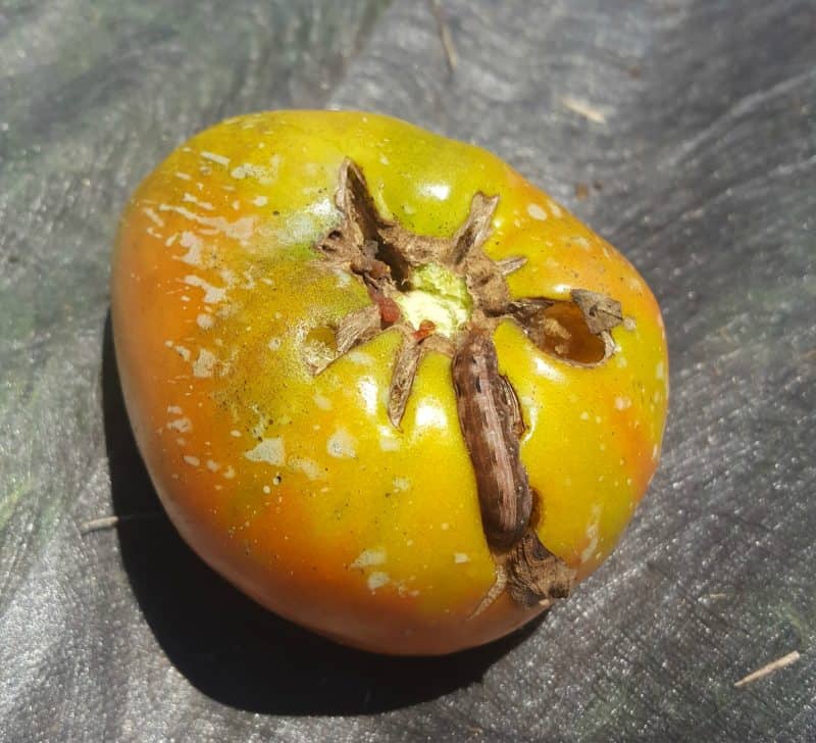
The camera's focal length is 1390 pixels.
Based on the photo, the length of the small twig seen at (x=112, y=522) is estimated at 1.2 cm.
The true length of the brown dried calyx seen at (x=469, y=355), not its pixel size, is 6.3 cm.
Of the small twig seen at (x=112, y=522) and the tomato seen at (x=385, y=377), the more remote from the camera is the small twig.
